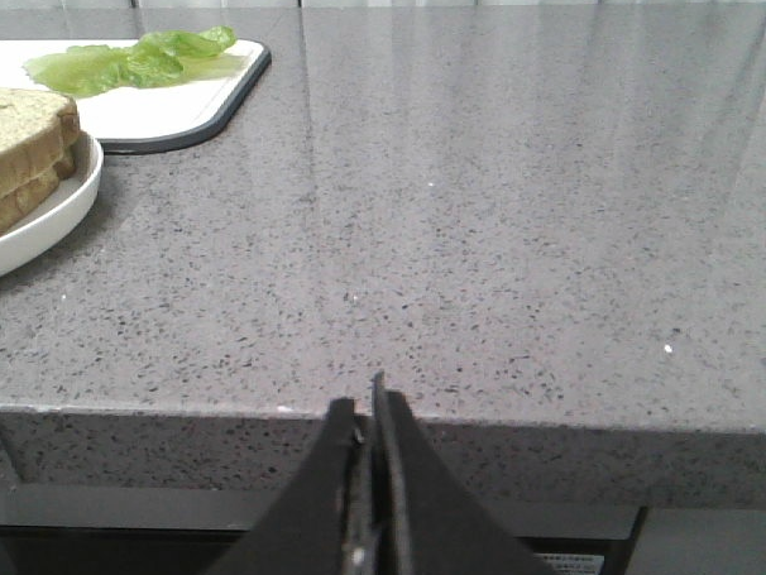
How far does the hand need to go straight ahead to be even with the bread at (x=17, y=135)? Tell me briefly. Approximately 19.1 centimetres.
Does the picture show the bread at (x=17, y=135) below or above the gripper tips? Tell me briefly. The bread at (x=17, y=135) appears above the gripper tips in the picture.
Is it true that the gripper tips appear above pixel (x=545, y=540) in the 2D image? Yes.
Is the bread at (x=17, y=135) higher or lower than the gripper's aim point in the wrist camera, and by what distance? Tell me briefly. Target offset 2.9 centimetres up.
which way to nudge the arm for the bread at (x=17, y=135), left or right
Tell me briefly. My answer: left.
